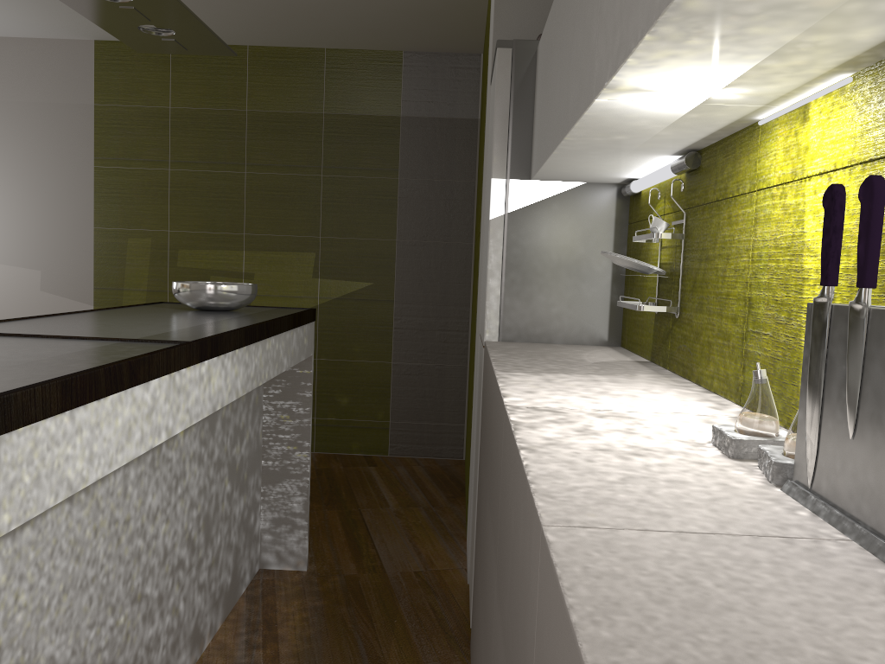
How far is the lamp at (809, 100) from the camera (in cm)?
127.0
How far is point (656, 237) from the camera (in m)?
1.965
